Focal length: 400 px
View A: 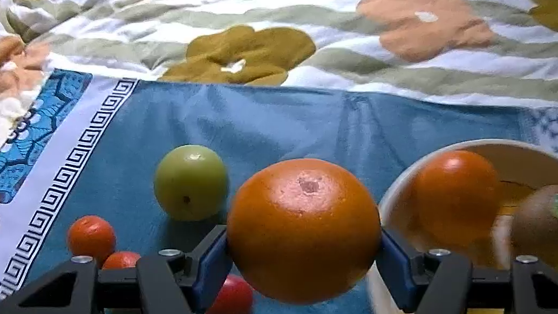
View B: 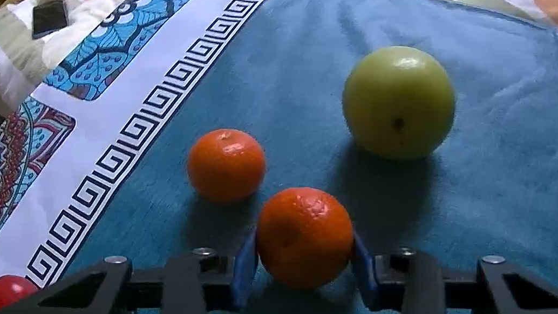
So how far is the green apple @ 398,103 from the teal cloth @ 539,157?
9.2 cm
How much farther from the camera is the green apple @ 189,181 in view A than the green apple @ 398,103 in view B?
8.9 cm
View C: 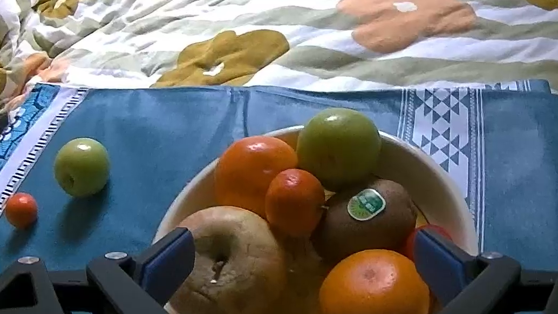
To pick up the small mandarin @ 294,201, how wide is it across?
3.3 cm
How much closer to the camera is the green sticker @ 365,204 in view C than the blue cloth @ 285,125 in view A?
12.1 cm
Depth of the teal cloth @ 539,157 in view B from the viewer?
19.1 cm
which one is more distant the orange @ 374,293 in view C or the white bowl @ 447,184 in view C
the white bowl
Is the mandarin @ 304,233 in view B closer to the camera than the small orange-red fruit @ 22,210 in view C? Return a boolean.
true
